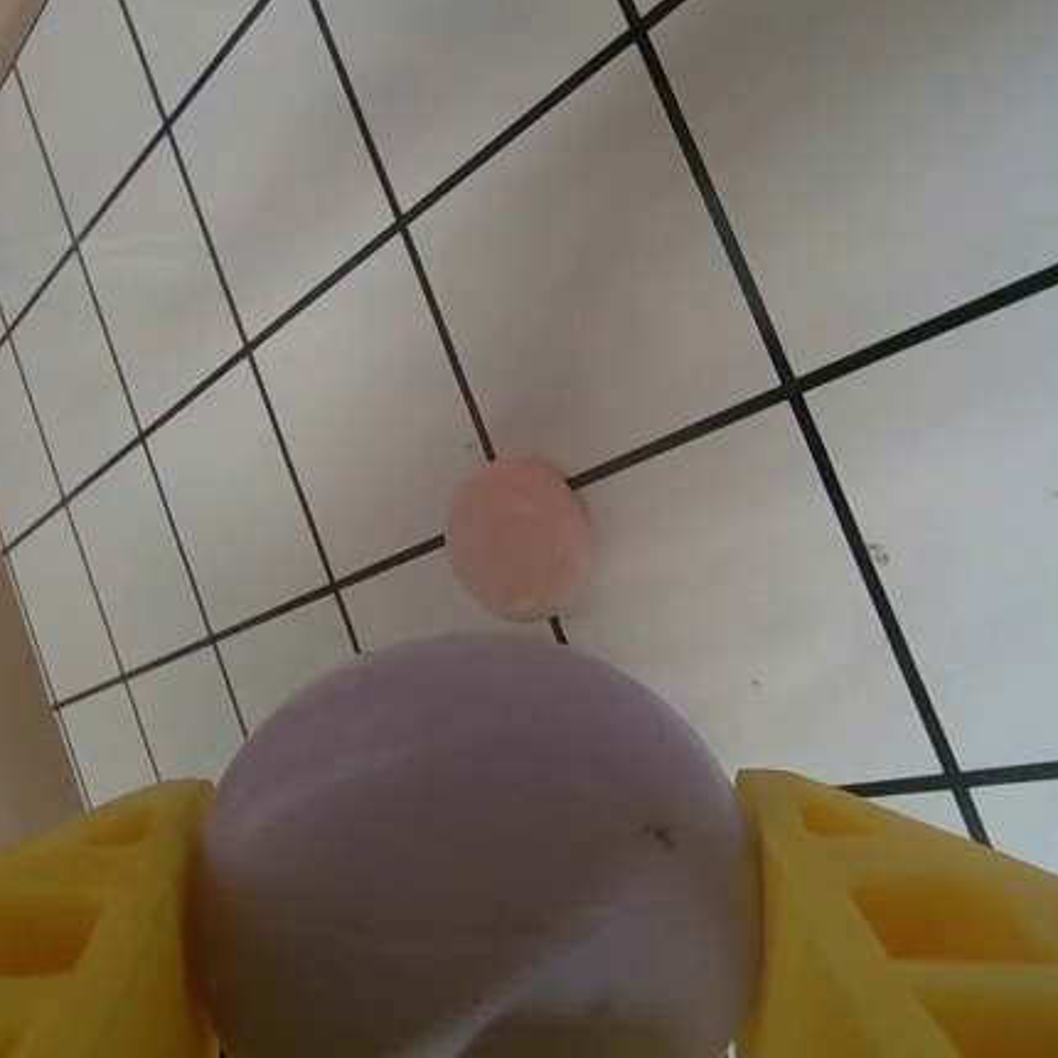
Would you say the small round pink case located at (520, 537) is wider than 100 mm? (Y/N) N
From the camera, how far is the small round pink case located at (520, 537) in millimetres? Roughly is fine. It's about 282 mm away.
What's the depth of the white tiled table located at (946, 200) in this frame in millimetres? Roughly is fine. Close to 206 mm.
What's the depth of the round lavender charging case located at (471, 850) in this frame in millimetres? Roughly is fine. Roughly 68 mm from the viewpoint.
